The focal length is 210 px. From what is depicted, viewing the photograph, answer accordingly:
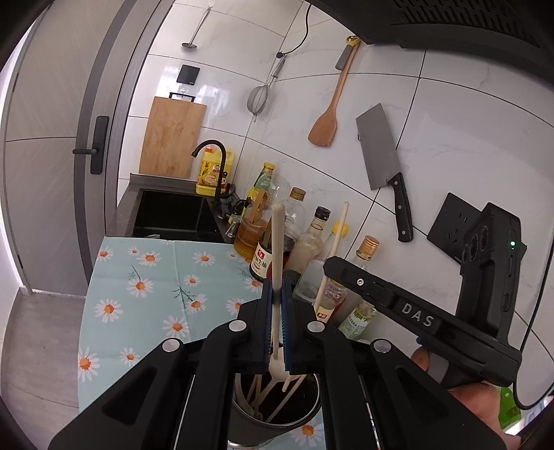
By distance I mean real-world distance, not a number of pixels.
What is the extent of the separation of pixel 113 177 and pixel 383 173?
3.588ft

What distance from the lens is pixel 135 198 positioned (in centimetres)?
71.8

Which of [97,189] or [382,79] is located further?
[97,189]

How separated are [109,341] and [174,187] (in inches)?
31.95

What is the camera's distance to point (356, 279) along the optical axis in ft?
0.497

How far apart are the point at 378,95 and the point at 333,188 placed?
26.0cm

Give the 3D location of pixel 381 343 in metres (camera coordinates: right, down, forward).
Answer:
(0.039, 0.042, 0.066)

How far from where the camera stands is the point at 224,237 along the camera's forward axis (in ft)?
2.318

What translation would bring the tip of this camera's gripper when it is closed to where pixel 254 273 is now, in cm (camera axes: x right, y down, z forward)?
(-6.5, 8.0, 43.9)

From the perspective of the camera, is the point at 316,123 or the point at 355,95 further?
the point at 316,123

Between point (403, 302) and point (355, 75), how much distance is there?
1.887 ft

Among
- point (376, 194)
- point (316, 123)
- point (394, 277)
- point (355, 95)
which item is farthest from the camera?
point (316, 123)

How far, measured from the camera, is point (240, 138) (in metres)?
0.989

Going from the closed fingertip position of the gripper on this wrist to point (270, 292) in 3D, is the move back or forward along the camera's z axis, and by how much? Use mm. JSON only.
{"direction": "back", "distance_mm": 20}

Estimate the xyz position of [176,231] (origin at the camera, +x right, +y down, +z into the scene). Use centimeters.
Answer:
(-49.3, 0.0, 95.4)

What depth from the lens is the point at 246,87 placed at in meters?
0.849

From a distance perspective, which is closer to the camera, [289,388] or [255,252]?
[289,388]

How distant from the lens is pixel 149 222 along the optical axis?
88.3cm

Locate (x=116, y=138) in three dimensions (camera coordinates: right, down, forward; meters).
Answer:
(-0.739, -0.423, 0.700)

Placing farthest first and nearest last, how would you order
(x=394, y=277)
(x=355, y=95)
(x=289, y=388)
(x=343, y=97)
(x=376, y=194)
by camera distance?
(x=343, y=97), (x=355, y=95), (x=376, y=194), (x=394, y=277), (x=289, y=388)

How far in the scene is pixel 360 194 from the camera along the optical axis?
0.435 meters

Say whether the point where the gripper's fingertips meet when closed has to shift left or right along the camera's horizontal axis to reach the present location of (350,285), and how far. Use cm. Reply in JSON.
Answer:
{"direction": "right", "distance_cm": 5.5}

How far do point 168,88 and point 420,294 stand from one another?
1.113 m

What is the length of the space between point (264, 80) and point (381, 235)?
0.925 m

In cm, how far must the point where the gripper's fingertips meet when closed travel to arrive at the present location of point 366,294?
6.0

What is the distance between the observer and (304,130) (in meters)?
0.606

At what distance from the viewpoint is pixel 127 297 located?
349mm
